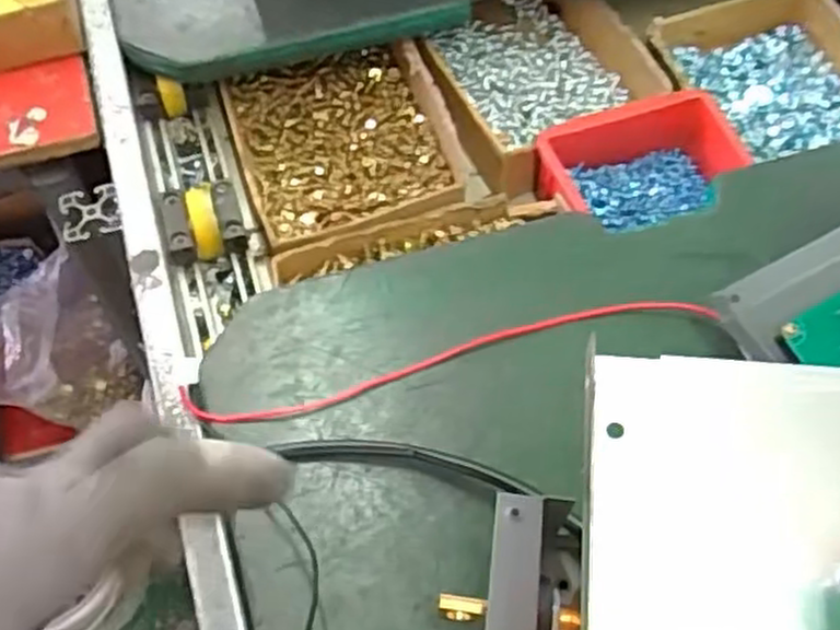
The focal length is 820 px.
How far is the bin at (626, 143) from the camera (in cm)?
59.8
